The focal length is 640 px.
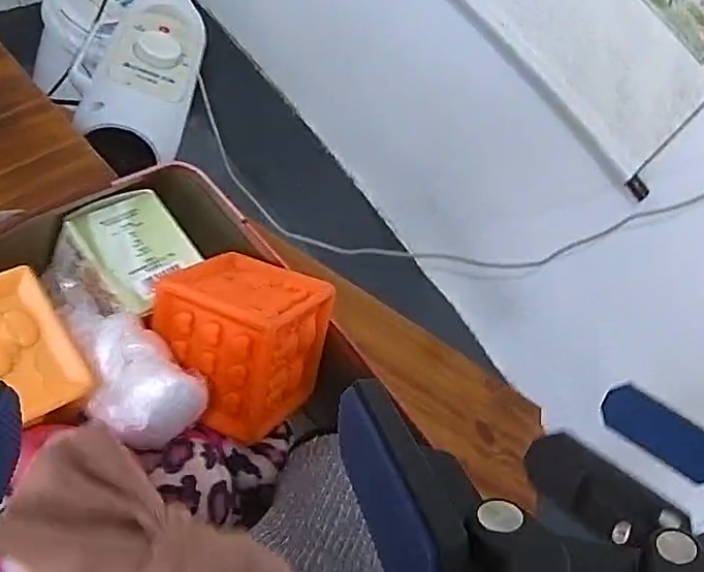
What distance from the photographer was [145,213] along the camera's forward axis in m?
0.255

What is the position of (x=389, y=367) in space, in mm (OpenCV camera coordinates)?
(49, 101, 799)

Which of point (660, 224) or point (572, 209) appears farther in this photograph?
point (572, 209)

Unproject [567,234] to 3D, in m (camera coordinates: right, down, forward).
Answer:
(0.380, -0.079, 1.066)

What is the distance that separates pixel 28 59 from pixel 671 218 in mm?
1194

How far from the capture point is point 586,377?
1.145 metres

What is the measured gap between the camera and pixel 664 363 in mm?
1042

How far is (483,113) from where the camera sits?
1068 mm

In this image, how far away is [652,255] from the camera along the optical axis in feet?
3.234

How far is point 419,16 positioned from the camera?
3.473 ft

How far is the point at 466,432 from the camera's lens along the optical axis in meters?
0.819

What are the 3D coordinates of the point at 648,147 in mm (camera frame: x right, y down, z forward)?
(483, -200, 919)

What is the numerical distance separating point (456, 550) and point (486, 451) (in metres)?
0.785

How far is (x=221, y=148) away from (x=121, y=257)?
1.267 metres

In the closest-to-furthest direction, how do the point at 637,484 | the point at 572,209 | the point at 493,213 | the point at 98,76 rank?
the point at 637,484
the point at 98,76
the point at 572,209
the point at 493,213

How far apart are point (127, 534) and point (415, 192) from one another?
1.112m

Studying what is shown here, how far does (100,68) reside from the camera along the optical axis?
502 millimetres

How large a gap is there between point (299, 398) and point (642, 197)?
867 mm

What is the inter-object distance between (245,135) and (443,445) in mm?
889

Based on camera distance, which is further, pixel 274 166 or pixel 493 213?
pixel 274 166

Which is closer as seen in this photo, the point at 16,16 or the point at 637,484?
the point at 637,484

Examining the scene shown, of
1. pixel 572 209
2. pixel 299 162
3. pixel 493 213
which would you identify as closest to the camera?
pixel 572 209

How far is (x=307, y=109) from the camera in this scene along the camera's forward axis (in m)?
1.292
